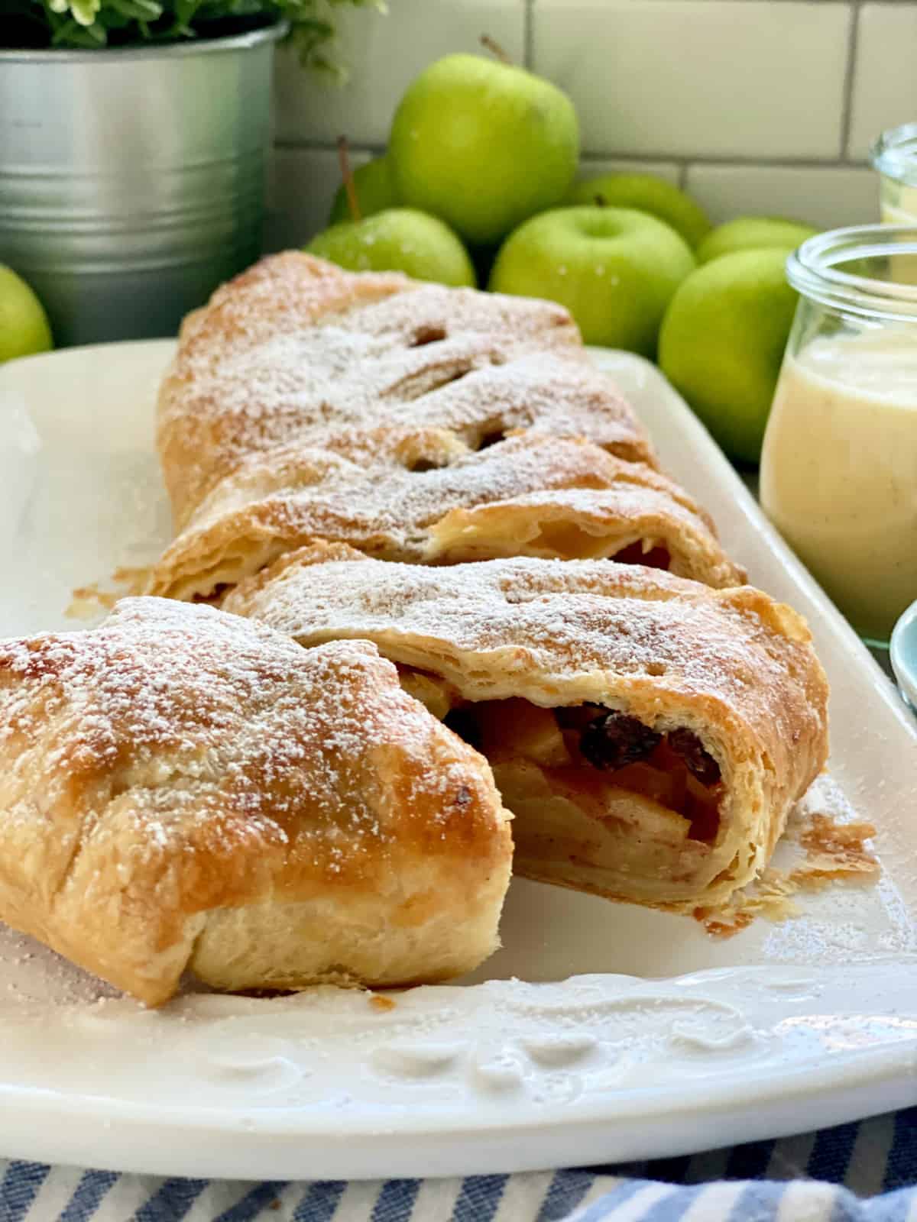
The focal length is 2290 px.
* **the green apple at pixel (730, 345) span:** 6.8 cm
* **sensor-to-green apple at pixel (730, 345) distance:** 79.0 cm
